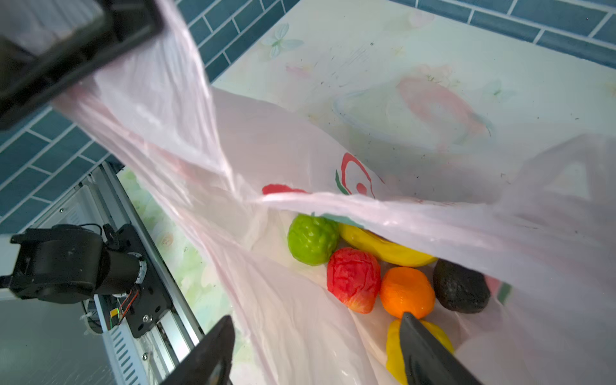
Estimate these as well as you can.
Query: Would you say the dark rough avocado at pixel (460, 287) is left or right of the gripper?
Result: Right
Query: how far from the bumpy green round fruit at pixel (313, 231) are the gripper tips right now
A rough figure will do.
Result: 18 centimetres
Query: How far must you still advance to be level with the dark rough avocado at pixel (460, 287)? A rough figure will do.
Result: 11 centimetres
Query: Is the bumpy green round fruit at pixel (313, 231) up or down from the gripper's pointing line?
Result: Down
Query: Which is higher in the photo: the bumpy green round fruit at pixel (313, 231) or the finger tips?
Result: The bumpy green round fruit at pixel (313, 231)
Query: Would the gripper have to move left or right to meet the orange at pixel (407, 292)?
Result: Right
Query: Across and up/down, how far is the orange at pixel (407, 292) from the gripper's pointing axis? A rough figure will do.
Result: Right by 11 centimetres; down by 11 centimetres
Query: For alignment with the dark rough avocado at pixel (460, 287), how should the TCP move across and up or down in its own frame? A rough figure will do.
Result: Right by 16 centimetres; down by 10 centimetres
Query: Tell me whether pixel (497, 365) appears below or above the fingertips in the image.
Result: Below
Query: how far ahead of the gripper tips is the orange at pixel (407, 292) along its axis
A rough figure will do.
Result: 11 centimetres
